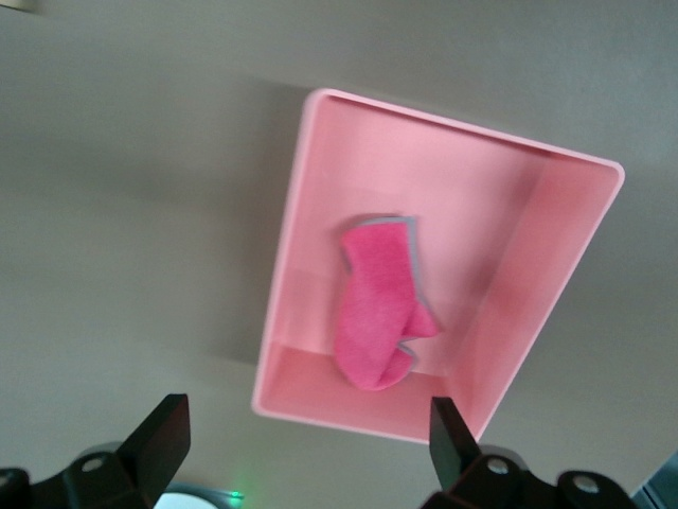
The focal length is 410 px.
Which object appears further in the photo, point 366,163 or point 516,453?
point 516,453

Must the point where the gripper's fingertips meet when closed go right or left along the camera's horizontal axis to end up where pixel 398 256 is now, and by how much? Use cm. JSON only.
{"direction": "right", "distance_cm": 7.0}

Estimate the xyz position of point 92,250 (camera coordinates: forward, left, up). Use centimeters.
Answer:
(45.3, 27.8, 0.6)

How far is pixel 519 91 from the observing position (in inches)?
14.64

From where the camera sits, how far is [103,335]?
0.506 m

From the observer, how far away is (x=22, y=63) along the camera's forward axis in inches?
14.55

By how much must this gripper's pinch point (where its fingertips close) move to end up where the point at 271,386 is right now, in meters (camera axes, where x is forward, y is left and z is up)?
(0.287, 0.066, -0.084)

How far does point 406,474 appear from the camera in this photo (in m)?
0.611

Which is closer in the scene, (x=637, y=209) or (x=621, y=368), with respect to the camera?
(x=637, y=209)

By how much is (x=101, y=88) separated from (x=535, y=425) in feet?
2.141

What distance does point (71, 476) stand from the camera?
10.1 centimetres

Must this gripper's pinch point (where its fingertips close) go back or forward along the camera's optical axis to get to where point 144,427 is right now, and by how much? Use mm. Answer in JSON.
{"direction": "back", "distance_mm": 40}

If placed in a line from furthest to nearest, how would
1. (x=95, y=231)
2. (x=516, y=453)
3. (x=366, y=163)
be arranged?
(x=516, y=453)
(x=95, y=231)
(x=366, y=163)

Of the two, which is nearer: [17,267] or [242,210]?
[242,210]

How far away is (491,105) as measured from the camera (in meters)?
0.378

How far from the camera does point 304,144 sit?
302 mm

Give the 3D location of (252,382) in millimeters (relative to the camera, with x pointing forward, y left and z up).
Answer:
(536, 117, -165)

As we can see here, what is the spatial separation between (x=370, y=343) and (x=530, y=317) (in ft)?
0.546

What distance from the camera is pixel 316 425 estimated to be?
1.869ft

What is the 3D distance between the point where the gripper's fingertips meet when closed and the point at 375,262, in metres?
0.267

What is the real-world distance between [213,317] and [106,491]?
0.409 meters

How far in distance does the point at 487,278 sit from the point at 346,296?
6.34 inches

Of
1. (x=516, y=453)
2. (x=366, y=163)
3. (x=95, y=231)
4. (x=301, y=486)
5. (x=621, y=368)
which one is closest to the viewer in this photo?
(x=366, y=163)

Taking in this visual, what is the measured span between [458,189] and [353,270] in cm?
13.5

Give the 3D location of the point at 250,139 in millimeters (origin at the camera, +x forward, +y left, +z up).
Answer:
(397, 88, 113)

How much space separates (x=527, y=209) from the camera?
1.378 ft

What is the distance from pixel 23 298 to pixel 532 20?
0.612 metres
